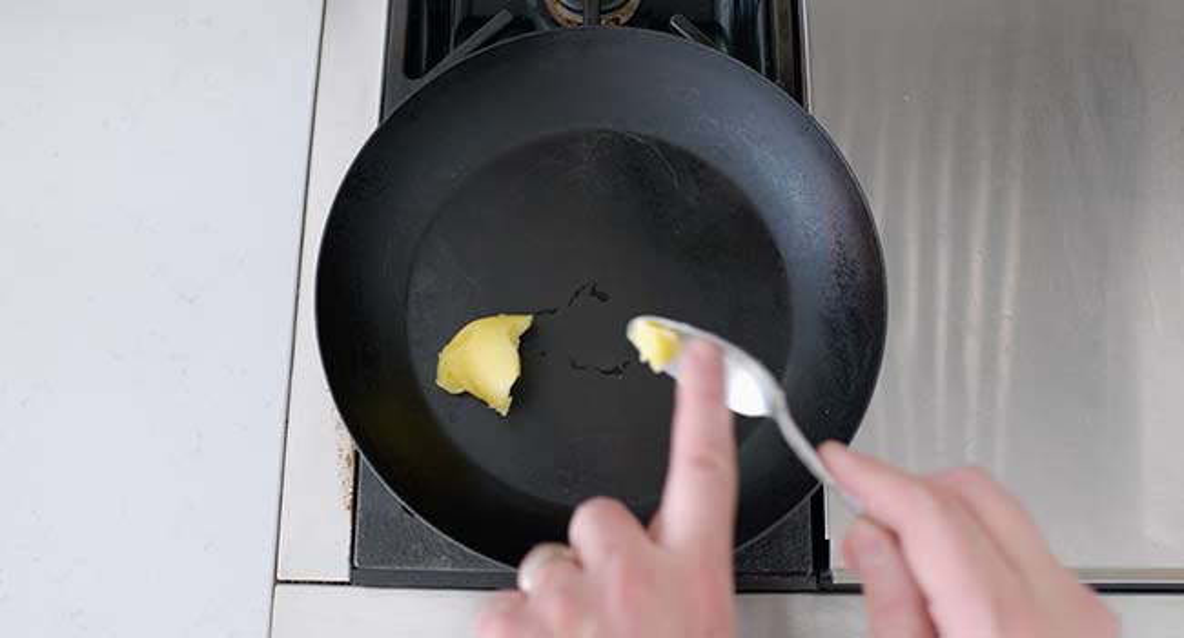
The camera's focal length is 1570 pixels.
Question: Camera-to-metal spoon range?
Answer: approx. 64.2cm

Question: Camera-to-butter pat at (483, 360) range?
Answer: approx. 75.7cm

Question: Camera-to-black frying pan range?
Answer: approx. 79.1cm

Question: Give the 3D distance separating the butter pat at (483, 360) and the black frying pan at (585, 259).
Answer: approx. 7.8cm

Question: Tell me how wide the butter pat at (483, 360) is.
Answer: approx. 4.6cm

Question: Give your best guess for how wide the black frying pan is.
Answer: approx. 27.9cm

